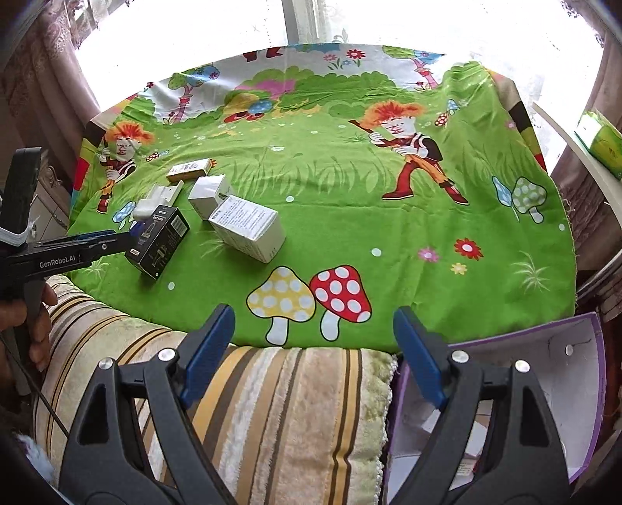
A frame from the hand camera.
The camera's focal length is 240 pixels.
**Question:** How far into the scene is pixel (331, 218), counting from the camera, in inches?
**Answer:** 10.4 in or so.

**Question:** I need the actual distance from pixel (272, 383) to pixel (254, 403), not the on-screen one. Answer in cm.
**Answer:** About 1.9 cm apart.

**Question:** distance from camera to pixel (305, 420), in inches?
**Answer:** It's about 4.3 in away.

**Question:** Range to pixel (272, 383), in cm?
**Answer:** Its depth is about 13.1 cm.

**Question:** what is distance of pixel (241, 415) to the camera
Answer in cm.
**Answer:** The depth is 10.7 cm.

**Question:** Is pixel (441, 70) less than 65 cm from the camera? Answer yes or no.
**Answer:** Yes.

